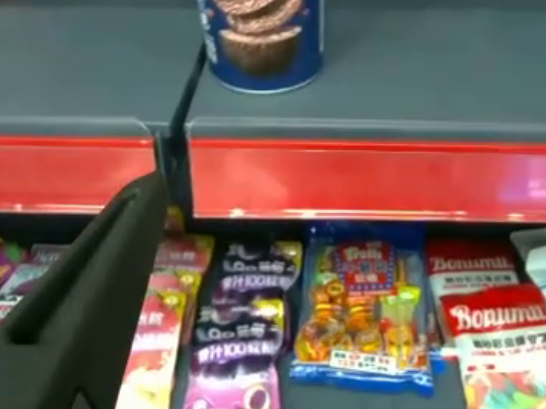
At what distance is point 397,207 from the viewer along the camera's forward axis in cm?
24.6

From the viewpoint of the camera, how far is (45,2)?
1.223 ft

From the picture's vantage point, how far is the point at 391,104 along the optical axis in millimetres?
256

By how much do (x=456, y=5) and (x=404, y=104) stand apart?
13.7cm

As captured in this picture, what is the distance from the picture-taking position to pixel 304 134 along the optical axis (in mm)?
246

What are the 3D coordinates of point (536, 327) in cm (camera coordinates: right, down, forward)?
(30.6, 14.3, 55.4)

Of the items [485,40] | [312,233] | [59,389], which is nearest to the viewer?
[59,389]

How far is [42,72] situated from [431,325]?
0.490 m

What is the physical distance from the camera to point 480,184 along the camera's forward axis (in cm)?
23.9

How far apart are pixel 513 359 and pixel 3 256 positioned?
677 millimetres

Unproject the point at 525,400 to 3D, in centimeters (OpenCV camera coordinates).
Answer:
(28.0, 21.9, 52.8)

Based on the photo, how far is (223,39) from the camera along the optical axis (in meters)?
0.258

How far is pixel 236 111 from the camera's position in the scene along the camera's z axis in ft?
0.858

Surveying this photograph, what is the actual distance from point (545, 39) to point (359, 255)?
393 mm

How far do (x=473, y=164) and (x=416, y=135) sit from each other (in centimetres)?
3.1

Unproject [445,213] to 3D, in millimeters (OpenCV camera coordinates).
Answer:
(87, 5, 246)

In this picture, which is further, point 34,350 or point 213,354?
point 213,354

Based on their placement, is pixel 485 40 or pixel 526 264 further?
pixel 526 264

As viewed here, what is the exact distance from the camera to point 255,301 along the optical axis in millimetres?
639

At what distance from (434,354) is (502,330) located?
0.274 feet

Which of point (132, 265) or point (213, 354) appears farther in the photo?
point (213, 354)

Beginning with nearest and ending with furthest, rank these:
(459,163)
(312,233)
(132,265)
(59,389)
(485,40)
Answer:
(59,389) → (132,265) → (459,163) → (485,40) → (312,233)

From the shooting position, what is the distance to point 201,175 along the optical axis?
25.4 centimetres
